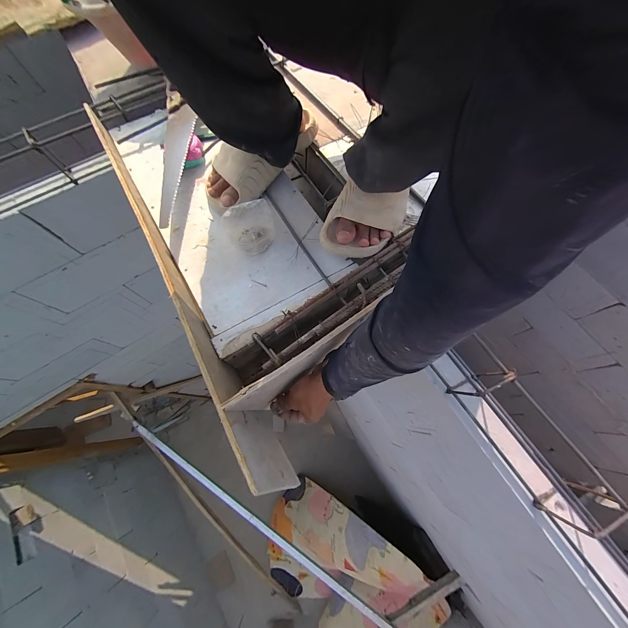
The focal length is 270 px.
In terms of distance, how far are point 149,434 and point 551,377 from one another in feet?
8.100

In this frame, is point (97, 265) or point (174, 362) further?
point (174, 362)

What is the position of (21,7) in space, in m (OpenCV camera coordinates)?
(-0.734, -0.768, 0.671)

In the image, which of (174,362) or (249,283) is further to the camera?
(174,362)

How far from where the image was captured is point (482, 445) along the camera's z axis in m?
0.485

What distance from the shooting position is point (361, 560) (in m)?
1.966

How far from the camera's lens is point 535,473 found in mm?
464

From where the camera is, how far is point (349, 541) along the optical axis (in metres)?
2.105

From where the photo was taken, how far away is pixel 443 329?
221 mm

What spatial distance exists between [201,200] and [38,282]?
71.2 cm

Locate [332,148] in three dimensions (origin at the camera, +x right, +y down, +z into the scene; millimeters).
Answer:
(40, -365, 592)

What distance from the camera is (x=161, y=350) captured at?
5.639 ft

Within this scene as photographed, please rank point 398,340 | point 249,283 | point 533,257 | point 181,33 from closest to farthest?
point 533,257 < point 398,340 < point 181,33 < point 249,283

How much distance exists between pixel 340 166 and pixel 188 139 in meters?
0.325

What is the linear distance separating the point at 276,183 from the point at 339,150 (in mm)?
158

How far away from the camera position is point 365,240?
1.548 feet

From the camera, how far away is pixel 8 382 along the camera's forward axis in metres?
1.142

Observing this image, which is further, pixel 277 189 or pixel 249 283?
pixel 277 189

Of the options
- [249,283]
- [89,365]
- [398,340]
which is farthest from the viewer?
[89,365]

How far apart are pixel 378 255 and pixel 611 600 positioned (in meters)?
0.630

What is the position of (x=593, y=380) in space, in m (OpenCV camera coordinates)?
(1.330, 0.317, 1.276)

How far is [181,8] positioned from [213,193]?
0.271m

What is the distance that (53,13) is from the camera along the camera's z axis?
69.0 centimetres
